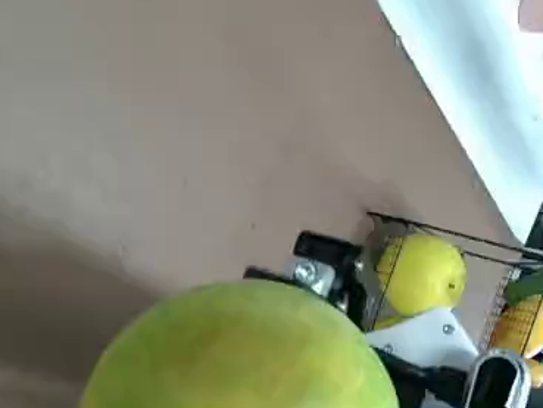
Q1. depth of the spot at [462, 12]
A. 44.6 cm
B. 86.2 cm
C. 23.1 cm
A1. B.

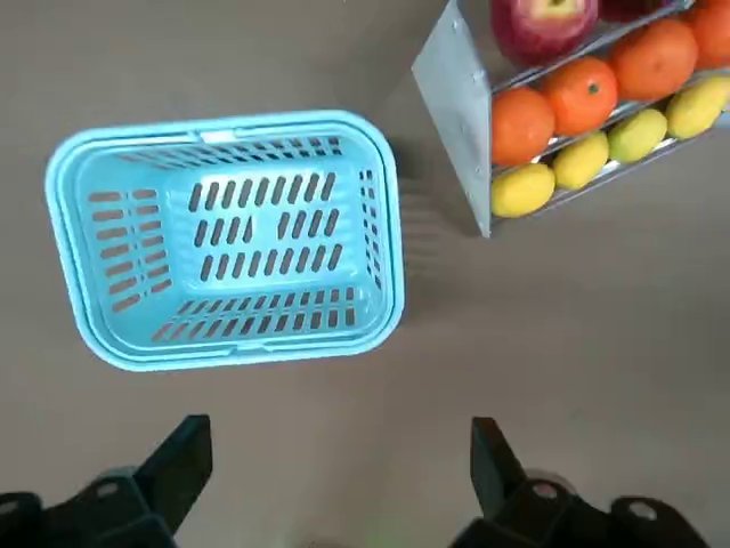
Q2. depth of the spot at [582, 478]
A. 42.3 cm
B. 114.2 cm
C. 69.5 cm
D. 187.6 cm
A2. C.

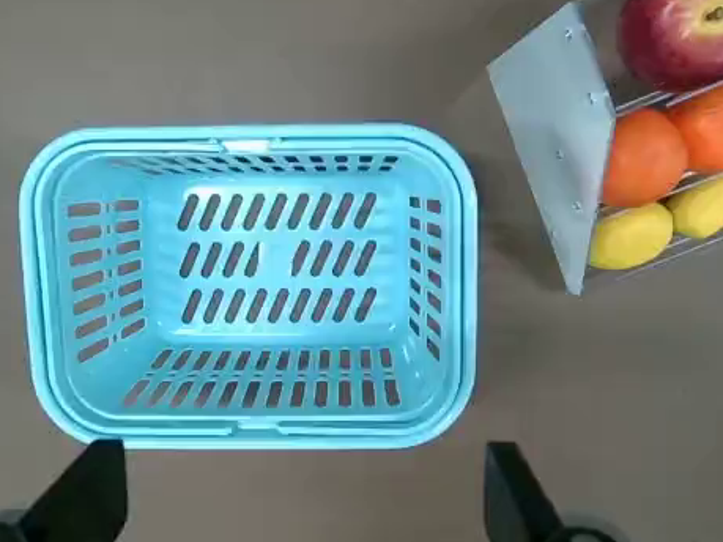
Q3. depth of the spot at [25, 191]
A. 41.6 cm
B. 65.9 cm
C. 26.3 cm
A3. A.

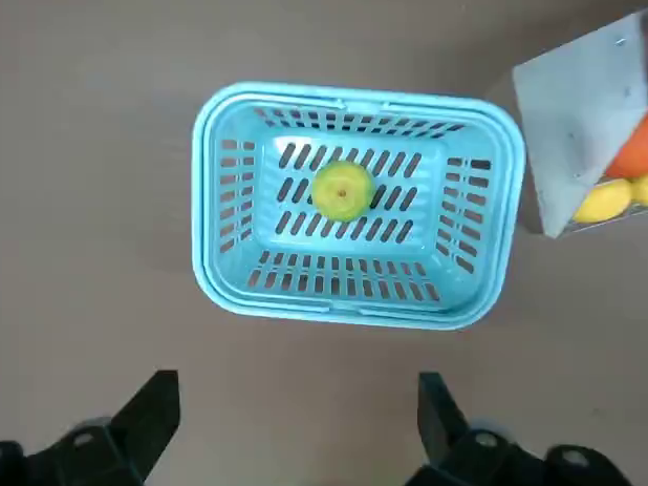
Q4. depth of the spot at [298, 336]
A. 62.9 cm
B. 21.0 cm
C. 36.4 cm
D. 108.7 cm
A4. A.

